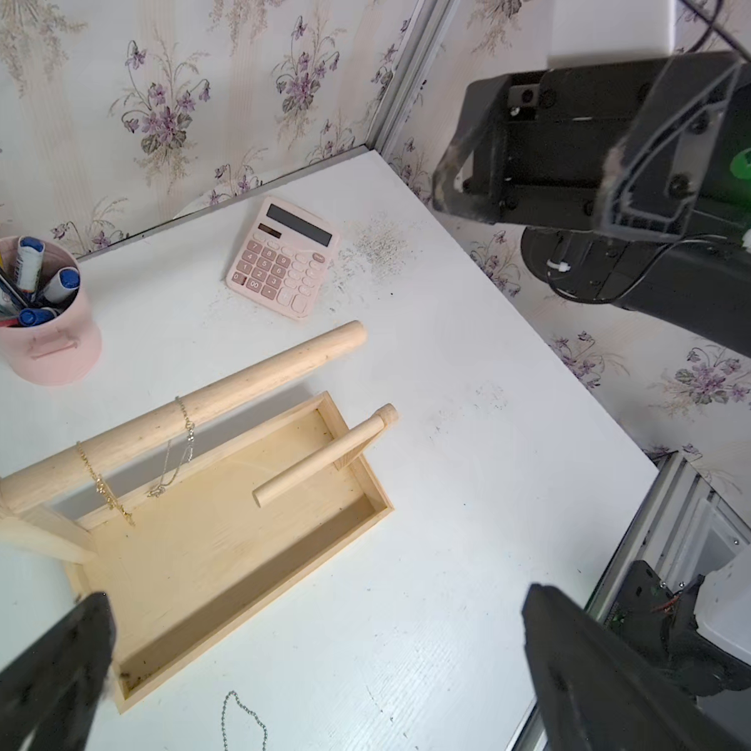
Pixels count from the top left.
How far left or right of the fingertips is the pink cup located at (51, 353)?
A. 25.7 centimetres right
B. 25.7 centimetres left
B
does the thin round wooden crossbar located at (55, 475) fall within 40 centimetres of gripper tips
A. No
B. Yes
B
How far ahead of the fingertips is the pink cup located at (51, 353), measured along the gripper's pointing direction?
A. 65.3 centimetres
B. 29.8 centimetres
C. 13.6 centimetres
B
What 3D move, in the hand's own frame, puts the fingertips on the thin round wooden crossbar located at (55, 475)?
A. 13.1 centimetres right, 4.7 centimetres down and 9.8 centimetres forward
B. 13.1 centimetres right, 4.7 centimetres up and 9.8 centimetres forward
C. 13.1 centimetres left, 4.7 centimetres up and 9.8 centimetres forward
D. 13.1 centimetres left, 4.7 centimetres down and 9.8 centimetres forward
D
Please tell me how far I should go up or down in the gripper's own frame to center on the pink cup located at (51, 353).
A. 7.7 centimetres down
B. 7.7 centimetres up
A
